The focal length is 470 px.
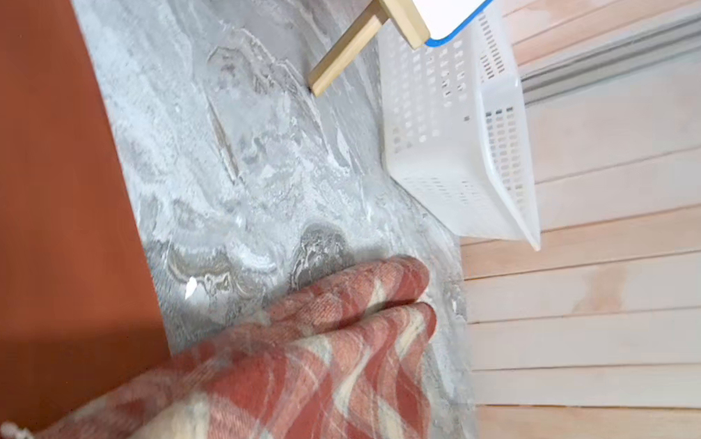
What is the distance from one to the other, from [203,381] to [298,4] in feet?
1.05

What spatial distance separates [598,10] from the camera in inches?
29.23

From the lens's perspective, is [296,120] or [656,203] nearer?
[296,120]

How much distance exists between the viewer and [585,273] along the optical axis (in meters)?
0.78

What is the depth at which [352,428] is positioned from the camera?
0.31m

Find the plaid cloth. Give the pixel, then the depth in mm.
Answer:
[321, 417], 269 mm

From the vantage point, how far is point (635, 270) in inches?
29.77

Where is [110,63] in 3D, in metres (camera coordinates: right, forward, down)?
(-0.114, 0.210, -0.071)

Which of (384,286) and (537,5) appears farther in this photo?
(537,5)

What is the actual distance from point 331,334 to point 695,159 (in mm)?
652

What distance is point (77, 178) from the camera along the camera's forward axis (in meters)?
0.17

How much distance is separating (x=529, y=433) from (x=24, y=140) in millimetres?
776

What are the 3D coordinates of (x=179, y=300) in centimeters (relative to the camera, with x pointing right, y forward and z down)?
(-8.7, 22.3, 3.8)

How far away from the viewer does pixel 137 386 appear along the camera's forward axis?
0.545 ft

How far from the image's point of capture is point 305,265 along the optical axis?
347 mm

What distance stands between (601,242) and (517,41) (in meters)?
0.29

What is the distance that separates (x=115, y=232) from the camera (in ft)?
0.62

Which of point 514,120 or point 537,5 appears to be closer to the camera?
point 537,5
